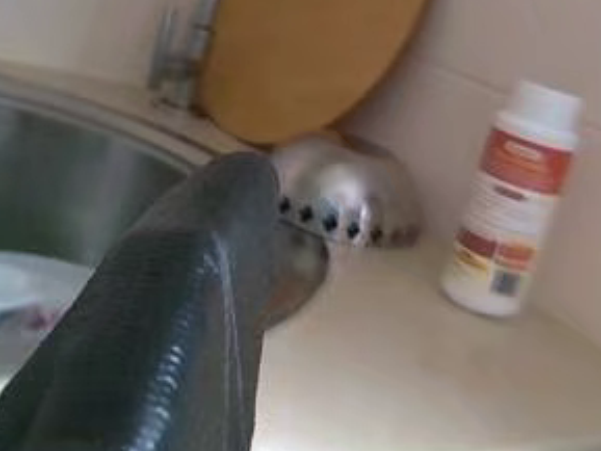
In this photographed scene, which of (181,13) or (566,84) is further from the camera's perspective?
(181,13)

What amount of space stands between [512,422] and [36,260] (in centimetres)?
35.2

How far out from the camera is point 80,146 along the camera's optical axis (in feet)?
2.061

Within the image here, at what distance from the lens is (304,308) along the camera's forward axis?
1.385 feet

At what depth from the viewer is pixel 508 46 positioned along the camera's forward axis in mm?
564

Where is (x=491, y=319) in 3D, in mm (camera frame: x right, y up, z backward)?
(108, -52, -478)

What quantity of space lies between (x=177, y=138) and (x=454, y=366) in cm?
32.9

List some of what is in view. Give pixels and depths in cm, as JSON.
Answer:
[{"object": "white bottle", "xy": [512, 202], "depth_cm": 45.9}]

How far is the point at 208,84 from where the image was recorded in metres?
0.759

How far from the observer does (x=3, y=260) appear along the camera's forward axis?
577mm

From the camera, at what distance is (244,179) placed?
0.091m

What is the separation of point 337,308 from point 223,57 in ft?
1.253

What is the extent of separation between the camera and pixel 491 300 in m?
0.471

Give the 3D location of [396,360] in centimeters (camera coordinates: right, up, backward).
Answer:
(4.4, -6.1, -39.2)

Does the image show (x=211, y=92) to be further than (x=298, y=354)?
Yes

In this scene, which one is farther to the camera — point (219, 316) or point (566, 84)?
point (566, 84)

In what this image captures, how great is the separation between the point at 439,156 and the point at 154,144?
0.685ft

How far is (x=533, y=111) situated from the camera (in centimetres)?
45.3
